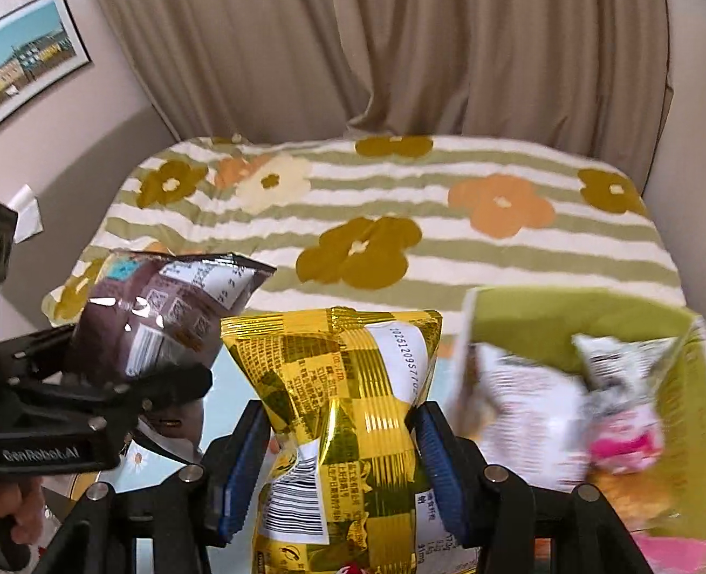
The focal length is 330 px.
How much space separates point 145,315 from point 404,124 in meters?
1.282

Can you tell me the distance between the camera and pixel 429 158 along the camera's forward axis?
0.993m

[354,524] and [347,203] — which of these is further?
[347,203]

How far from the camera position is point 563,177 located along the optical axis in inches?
32.92

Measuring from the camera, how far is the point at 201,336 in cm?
13.5

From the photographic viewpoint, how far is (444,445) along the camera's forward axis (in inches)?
3.28

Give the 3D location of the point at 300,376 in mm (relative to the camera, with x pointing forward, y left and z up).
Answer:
(101, 17, -28)

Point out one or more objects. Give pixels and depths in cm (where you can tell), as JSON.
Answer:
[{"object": "green bin", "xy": [701, 416]}, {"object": "gold snack bag", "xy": [340, 443], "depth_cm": 8.9}, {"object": "bed", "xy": [529, 265], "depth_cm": 65.9}]

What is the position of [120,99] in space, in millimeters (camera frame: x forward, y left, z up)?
(1098, 1083, 941)

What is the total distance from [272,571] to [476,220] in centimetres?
82.0

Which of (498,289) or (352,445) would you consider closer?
(352,445)

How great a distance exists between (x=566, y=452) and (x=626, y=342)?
16.9 centimetres

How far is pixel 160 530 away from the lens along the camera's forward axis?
46 mm

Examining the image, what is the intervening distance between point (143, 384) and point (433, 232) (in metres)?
0.741

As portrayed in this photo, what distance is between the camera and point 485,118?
1.088 metres

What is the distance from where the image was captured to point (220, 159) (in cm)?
125.3

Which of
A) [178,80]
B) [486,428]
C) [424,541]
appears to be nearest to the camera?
[424,541]

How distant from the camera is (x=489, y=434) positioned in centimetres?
18.8
